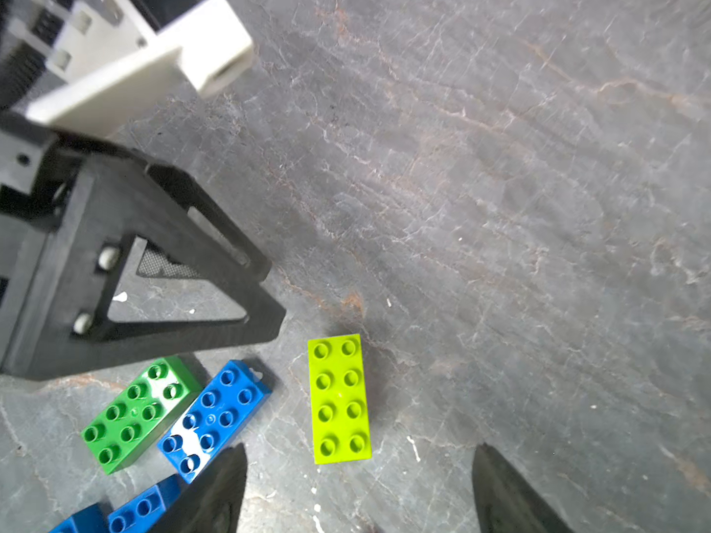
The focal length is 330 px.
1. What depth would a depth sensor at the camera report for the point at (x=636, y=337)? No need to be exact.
About 226 millimetres
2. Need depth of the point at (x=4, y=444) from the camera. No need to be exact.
About 223 millimetres
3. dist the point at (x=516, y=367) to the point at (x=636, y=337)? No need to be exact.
About 89 millimetres
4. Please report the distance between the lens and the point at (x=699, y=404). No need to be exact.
About 213 millimetres
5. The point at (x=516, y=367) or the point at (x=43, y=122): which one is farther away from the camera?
The point at (x=516, y=367)
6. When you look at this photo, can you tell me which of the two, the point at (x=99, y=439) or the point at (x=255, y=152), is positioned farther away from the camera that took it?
The point at (x=255, y=152)
